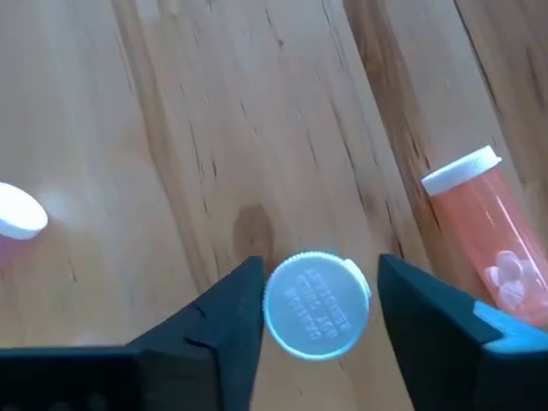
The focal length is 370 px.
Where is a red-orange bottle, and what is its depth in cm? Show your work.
Location: (466, 187)
Edge pixels: (470, 258), (530, 228)
Apparent span = √((530 - 470)² + (258 - 228)²) = 67 px
Real span ≈ 2.6 cm
Distance = focal length × real span / apparent span = 370 × 2.6 / 67 = 14.4 cm
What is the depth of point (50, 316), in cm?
15.8
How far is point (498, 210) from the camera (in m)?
0.137
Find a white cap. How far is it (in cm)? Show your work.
Location: (316, 290)
Edge pixels: (305, 359), (326, 254)
Apparent span = √((326 - 305)² + (359 - 254)²) = 107 px
Real span ≈ 2.6 cm
Distance = focal length × real span / apparent span = 370 × 2.6 / 107 = 9.0 cm
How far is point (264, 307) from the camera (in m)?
0.092
